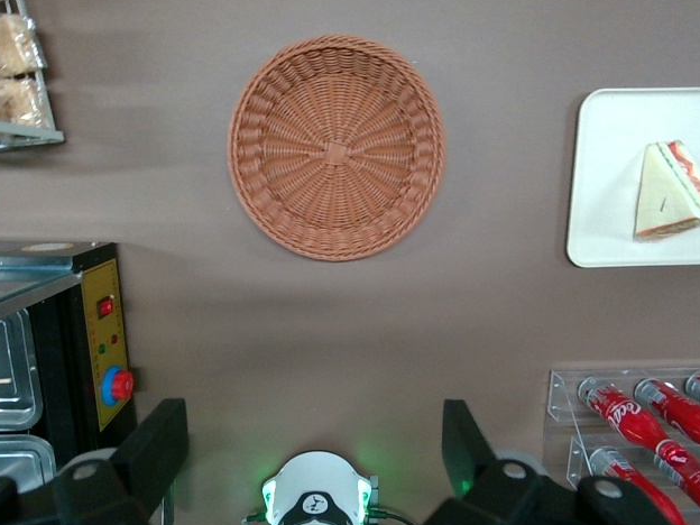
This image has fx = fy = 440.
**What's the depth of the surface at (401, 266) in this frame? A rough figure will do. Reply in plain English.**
The surface at (401, 266) has a depth from the camera of 0.68 metres.

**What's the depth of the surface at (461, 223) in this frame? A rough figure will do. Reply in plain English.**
The surface at (461, 223) has a depth from the camera of 0.67 metres.

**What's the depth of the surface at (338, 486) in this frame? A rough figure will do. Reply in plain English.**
The surface at (338, 486) has a depth from the camera of 0.67 metres.

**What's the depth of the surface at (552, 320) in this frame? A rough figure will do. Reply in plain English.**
The surface at (552, 320) has a depth from the camera of 0.71 metres.

